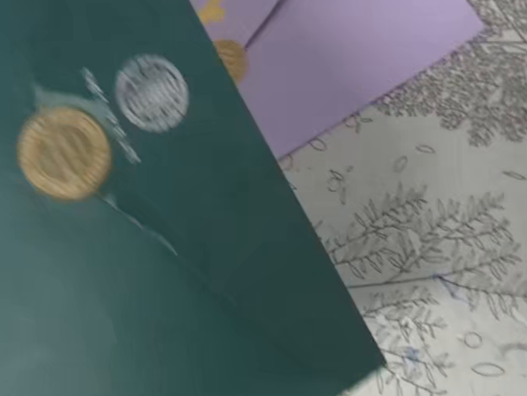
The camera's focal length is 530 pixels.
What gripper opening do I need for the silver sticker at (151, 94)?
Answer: Approx. 2.0 centimetres
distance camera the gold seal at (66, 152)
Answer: Approx. 15.1 centimetres
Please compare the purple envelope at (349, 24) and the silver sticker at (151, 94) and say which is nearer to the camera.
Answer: The silver sticker
